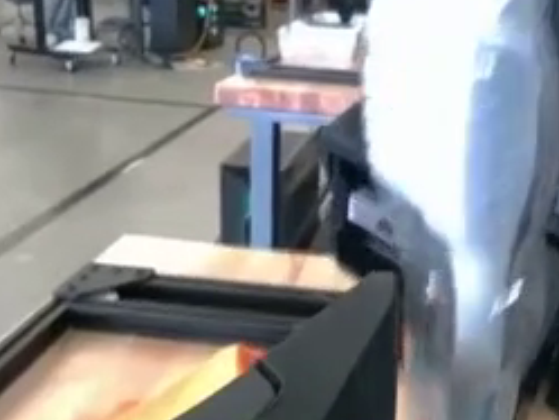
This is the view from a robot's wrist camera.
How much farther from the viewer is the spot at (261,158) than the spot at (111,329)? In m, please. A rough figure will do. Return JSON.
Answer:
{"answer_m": 1.1}
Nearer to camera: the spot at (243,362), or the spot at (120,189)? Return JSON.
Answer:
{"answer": "spot at (243,362)"}
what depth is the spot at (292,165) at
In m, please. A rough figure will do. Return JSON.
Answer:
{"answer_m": 2.0}
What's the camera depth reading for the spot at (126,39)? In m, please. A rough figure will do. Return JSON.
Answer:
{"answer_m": 5.8}
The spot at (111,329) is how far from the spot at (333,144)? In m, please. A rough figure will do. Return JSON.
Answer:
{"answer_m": 0.5}
